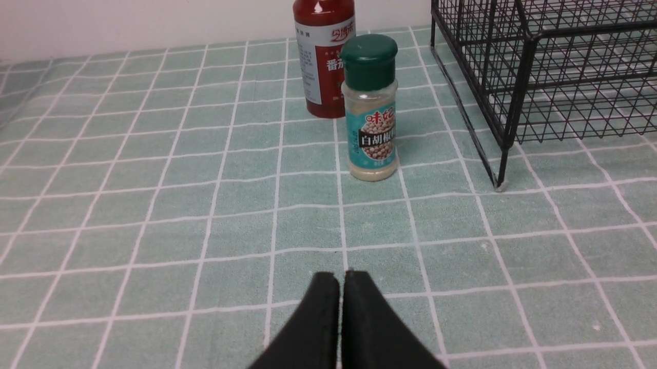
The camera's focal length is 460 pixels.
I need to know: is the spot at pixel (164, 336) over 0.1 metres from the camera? yep
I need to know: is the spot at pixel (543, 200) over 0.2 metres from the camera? yep
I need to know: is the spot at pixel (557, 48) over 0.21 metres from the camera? yep
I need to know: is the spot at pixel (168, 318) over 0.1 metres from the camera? yep
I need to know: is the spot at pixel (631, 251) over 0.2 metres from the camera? yep
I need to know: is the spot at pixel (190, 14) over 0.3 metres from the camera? yep
